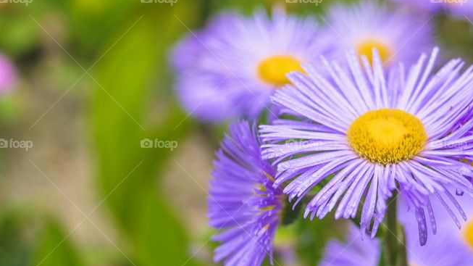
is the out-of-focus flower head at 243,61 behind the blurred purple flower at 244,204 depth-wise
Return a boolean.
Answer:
True
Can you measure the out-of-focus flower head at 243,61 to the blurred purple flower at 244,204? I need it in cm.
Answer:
8.2 cm.
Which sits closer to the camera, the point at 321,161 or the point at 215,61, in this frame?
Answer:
The point at 321,161.
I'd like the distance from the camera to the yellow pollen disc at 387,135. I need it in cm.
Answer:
17.9 cm.
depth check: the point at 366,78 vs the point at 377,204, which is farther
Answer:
The point at 366,78.
